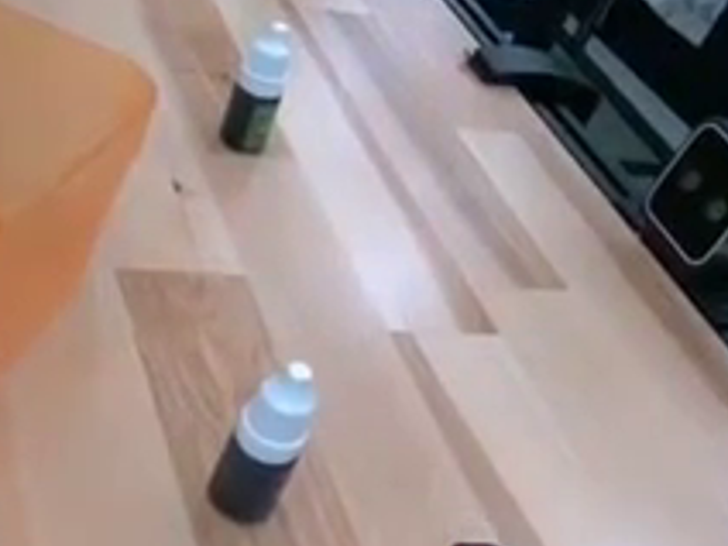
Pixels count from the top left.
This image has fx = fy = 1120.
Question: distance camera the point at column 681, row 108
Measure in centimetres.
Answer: It's roughly 286.3 centimetres from the lens.

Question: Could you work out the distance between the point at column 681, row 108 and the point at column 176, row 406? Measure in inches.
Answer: About 105.7 inches, straight-line.

